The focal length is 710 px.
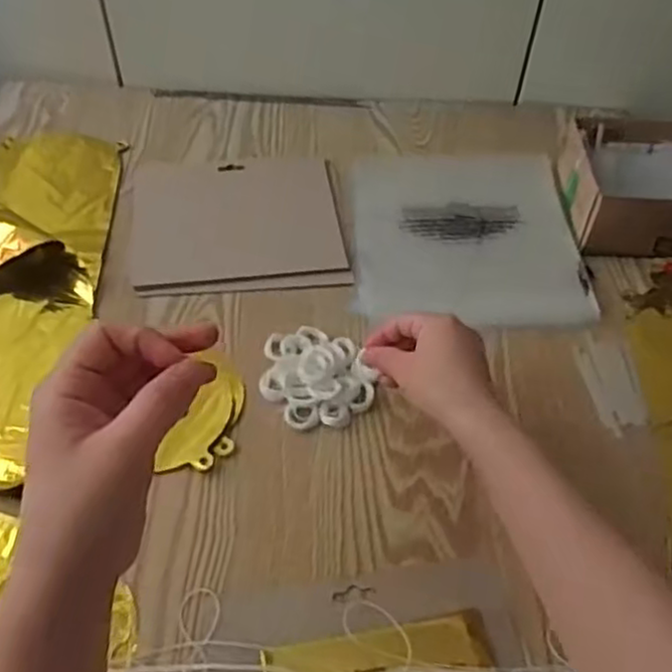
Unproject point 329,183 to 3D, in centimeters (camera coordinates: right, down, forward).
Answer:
(-0.7, -15.6, 72.1)

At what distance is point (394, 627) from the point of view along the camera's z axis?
44.5 centimetres

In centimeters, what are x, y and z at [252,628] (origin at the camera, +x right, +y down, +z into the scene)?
(-5.3, 18.5, 44.7)

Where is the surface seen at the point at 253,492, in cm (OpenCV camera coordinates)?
(-5.9, 11.3, 50.8)

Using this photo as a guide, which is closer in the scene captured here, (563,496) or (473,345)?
(563,496)

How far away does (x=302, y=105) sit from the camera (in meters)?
0.82

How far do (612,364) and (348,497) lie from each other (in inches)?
10.08

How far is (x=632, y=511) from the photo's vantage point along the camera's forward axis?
1.692 ft

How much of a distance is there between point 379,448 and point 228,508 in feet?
0.40

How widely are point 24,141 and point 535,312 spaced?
0.55 meters

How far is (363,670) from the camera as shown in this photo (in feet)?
1.41

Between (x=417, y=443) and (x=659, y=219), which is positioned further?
(x=659, y=219)

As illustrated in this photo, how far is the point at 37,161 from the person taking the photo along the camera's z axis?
716 mm

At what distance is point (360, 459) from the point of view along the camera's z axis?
1.734 ft

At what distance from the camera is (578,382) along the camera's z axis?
1.899 feet

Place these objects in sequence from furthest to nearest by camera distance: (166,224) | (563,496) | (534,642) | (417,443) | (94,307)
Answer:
(166,224) → (94,307) → (417,443) → (534,642) → (563,496)

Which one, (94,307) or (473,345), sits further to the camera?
(94,307)

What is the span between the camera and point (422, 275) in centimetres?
64.9

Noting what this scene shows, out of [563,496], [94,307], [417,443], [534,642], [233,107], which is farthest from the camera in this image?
[233,107]

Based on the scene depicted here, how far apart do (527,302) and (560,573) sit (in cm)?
29.9

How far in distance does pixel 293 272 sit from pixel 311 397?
0.15m

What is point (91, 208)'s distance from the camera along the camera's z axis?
68.0 centimetres

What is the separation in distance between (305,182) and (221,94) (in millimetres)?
186
